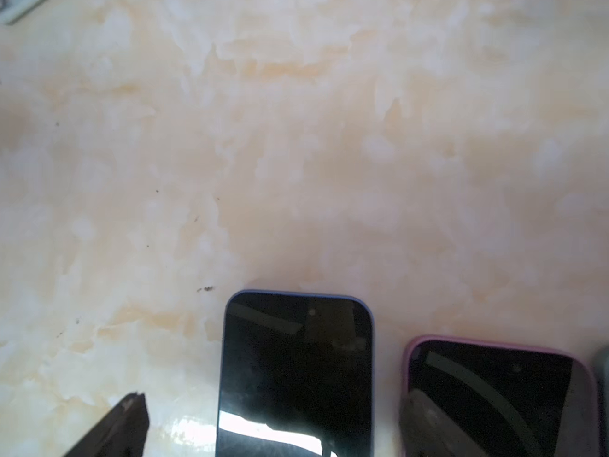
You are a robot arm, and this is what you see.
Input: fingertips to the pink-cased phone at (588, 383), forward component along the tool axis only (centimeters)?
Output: ~2.1 centimeters
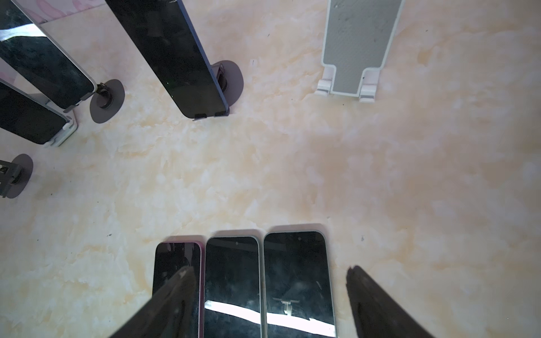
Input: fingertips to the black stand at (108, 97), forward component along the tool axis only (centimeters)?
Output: ~31.6 centimeters
